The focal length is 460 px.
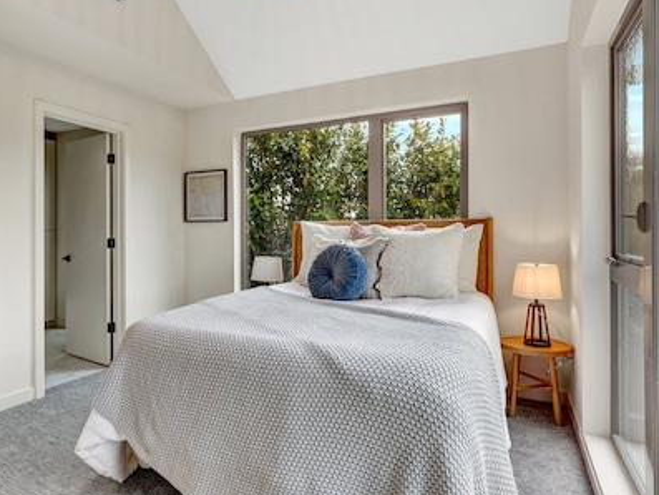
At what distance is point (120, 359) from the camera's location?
1.91 metres

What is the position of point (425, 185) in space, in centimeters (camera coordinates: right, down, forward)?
(72, -48, 356)

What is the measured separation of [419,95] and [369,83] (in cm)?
42

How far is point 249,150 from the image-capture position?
4.25 meters

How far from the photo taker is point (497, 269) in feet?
10.8

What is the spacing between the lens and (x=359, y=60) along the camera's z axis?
3489 mm

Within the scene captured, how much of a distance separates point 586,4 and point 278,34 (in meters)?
2.02

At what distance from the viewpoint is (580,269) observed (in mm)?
2515

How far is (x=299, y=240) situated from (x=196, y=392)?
7.27 ft

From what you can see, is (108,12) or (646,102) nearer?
(646,102)

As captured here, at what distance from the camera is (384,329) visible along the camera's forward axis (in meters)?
1.84

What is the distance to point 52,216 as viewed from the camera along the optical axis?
5.07 metres

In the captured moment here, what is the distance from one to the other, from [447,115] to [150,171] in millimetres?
2563

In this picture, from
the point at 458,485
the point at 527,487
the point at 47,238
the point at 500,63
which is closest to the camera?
the point at 458,485

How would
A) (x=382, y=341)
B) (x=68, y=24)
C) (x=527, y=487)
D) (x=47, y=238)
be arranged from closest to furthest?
(x=382, y=341) < (x=527, y=487) < (x=68, y=24) < (x=47, y=238)

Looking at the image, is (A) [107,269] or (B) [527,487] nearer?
(B) [527,487]

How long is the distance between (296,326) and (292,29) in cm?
243

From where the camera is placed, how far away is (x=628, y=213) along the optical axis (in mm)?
2228

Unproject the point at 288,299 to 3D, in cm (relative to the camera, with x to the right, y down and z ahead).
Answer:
(-24, 29, 257)

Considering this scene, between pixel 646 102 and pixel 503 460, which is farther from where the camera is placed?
pixel 646 102

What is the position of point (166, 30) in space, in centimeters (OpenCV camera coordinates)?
(-122, -161, 325)

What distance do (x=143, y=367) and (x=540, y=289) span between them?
2193 mm

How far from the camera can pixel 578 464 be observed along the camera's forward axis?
2322 millimetres
